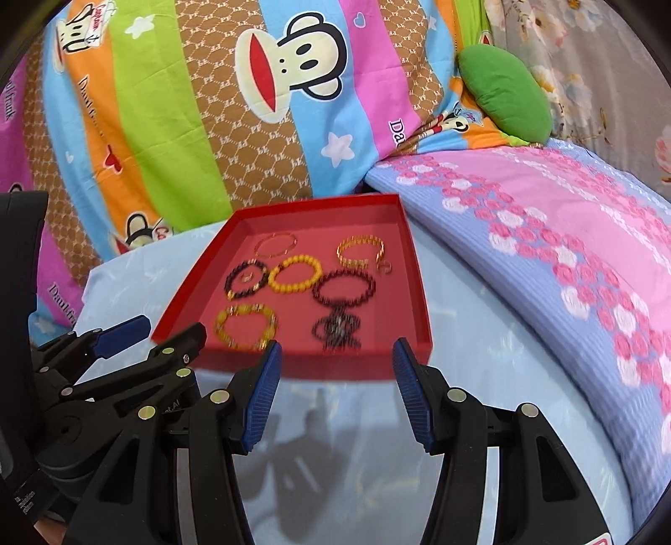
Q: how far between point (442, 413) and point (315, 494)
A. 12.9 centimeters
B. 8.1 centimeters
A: A. 12.9 centimeters
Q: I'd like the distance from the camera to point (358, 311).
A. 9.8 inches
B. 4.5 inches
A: A. 9.8 inches
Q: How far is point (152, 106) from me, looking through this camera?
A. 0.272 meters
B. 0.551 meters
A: A. 0.272 meters
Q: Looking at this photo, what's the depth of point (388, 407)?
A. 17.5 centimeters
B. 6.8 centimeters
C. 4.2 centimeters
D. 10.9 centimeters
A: A. 17.5 centimeters
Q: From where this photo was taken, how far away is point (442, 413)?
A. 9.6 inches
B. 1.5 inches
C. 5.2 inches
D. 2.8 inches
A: D. 2.8 inches
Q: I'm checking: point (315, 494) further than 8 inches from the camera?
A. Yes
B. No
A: B. No
